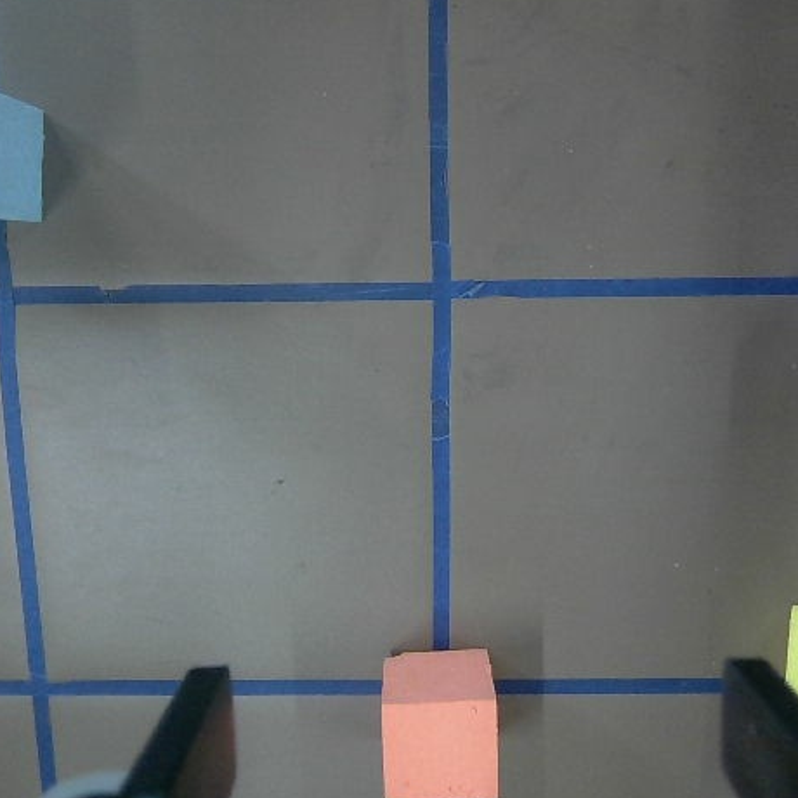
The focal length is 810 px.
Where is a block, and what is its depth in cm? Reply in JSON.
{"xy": [438, 694], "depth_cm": 43.3}
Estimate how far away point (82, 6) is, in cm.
42.6
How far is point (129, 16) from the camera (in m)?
0.427
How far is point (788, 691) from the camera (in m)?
0.130
